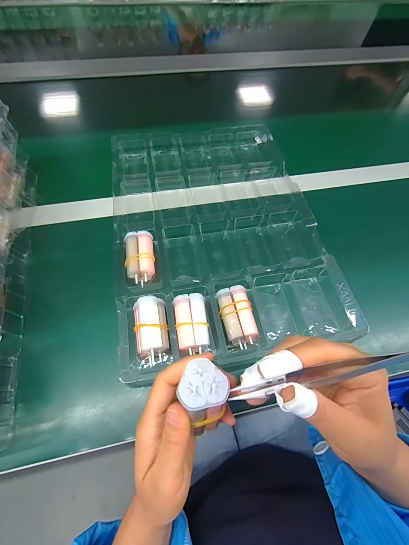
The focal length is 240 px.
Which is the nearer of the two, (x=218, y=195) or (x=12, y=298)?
(x=12, y=298)

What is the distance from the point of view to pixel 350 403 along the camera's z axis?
6.50 inches

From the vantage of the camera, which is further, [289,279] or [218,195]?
[218,195]

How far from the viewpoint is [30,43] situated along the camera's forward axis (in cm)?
83.4

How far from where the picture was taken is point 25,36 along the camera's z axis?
0.819 metres

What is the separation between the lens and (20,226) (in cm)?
34.6

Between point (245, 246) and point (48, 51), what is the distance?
1083 millimetres

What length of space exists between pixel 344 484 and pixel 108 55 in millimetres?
1305

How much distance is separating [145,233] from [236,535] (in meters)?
0.316

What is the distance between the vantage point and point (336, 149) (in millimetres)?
1539

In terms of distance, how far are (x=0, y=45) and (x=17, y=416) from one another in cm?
117.6

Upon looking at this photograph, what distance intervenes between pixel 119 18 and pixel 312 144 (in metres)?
1.280

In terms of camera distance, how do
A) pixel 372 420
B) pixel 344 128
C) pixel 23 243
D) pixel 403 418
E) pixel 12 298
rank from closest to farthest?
pixel 372 420 < pixel 12 298 < pixel 23 243 < pixel 403 418 < pixel 344 128

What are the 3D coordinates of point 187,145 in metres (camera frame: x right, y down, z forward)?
(-0.031, -0.234, 0.450)

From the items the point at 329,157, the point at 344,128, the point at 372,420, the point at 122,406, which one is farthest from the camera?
the point at 329,157

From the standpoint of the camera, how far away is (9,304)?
11.41 inches

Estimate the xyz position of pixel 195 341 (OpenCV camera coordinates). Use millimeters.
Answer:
(-9, 74, 262)

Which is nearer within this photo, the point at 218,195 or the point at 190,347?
the point at 190,347

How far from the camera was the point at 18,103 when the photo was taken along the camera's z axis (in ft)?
3.822

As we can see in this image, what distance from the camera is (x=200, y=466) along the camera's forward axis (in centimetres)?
34.0

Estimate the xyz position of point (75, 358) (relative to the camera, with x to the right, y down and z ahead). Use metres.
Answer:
(-0.157, 0.105, 0.298)

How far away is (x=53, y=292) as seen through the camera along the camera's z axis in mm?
326

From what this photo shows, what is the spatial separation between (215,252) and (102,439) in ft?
0.826
